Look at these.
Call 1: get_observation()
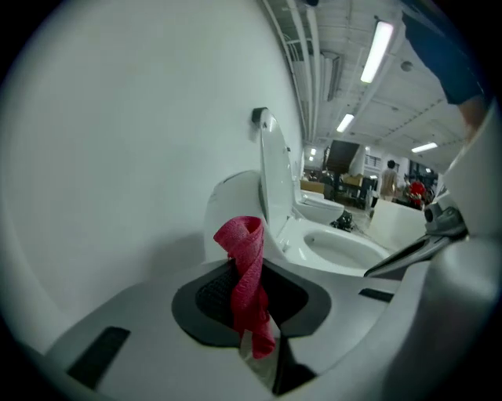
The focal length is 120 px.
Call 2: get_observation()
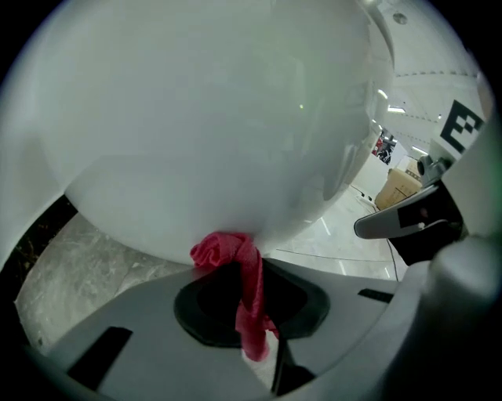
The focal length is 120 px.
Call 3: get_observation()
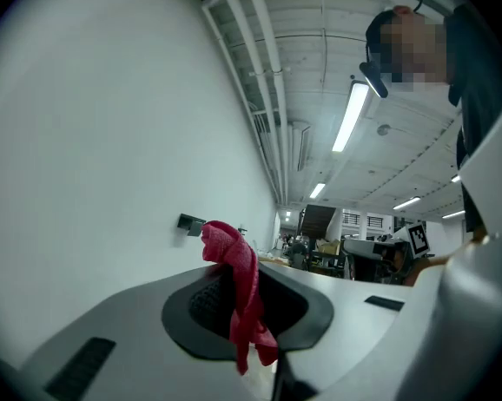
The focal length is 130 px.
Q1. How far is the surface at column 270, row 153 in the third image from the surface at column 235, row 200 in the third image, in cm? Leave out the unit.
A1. 140.6

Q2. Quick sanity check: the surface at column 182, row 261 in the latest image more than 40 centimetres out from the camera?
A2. yes

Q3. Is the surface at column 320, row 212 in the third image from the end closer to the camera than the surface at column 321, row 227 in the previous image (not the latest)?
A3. no

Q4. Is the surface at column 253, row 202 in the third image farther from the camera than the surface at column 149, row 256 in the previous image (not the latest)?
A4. yes

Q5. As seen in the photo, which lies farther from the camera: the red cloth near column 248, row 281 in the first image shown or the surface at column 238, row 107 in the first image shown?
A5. surface at column 238, row 107 in the first image shown

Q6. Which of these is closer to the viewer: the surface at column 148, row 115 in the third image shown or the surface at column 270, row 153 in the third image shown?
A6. surface at column 148, row 115 in the third image shown

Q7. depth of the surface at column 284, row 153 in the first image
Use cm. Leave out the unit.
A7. 43.3

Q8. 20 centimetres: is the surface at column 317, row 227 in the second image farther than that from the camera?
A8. yes

